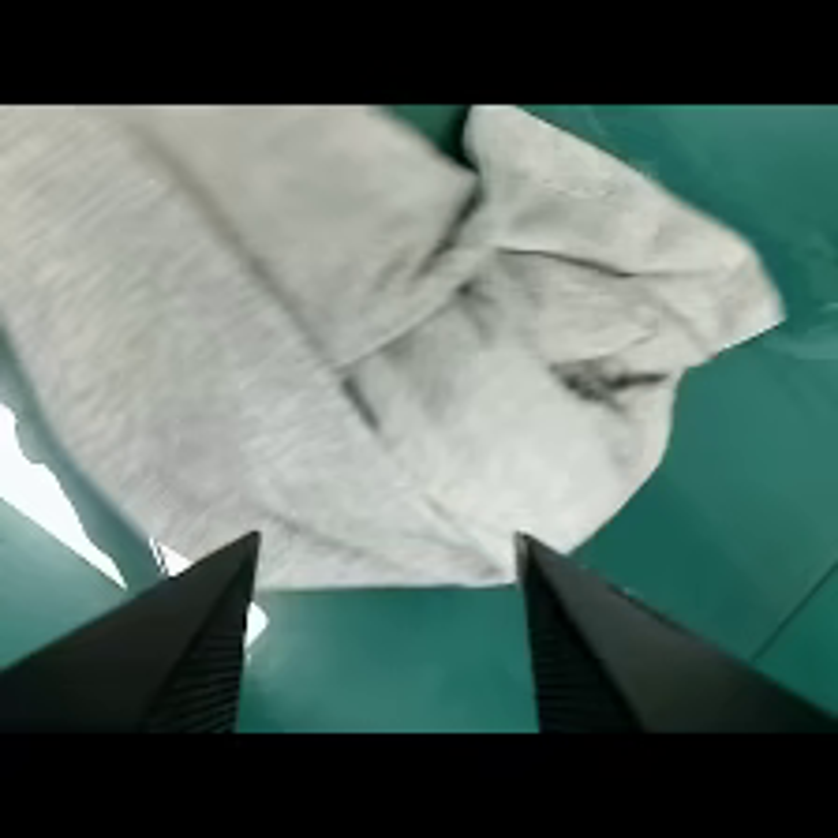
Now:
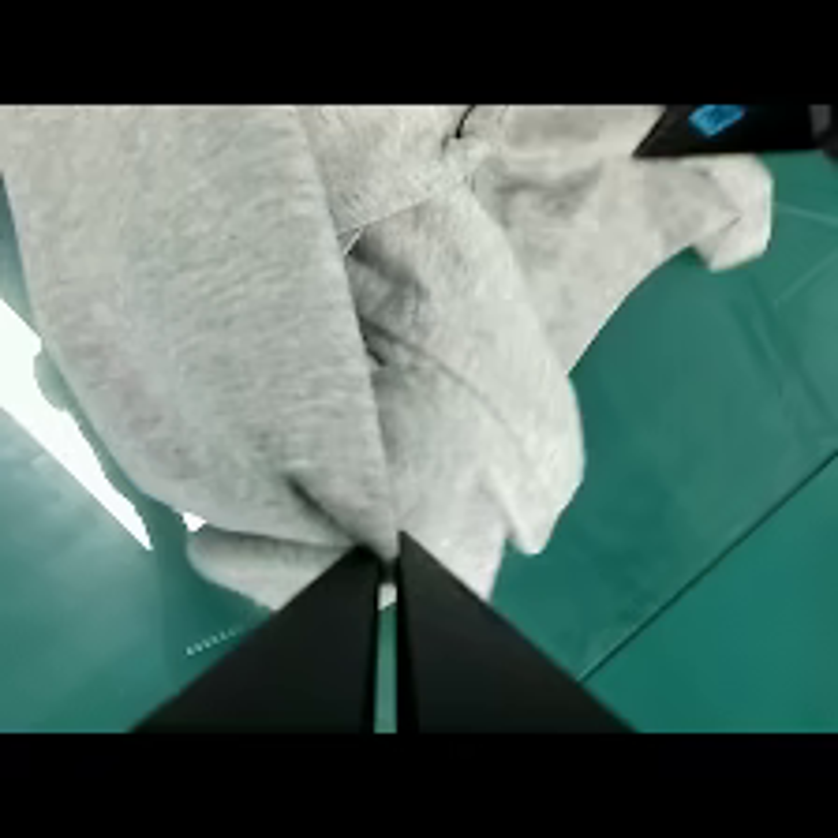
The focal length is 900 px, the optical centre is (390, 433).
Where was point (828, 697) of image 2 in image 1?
out of view
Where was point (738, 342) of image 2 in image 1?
[686, 516]
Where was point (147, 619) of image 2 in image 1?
out of view
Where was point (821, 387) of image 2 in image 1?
[774, 542]
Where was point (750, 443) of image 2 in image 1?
[711, 609]
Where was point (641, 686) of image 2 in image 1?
out of view
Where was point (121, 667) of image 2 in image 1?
out of view
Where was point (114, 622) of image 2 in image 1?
out of view
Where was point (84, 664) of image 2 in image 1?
out of view
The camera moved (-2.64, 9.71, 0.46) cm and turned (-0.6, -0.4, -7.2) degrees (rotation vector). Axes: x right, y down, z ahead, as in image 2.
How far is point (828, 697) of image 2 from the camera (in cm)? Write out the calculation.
Match in image 1: out of view, so can't triangulate
Estimated depth ≈ 48.2 cm
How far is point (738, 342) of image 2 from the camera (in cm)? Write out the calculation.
Match in image 1: (686, 516)
Lens distortion: small
Without the rotation = (686, 516) rotated by (0.6, 0.4, 7.2) degrees = (680, 544)
Disparity in y = 544 - 342 = 202 px
Pixels from centre = 544 - 433 = 111 px
Depth = (focal length · move down - pixels from centre · move ahead) / disparity = (900 · 9.71 - 111 · 0.46) / 202 = (8739 - 51.06) / 202 = 8687.94 / 202 = 43.0 cm
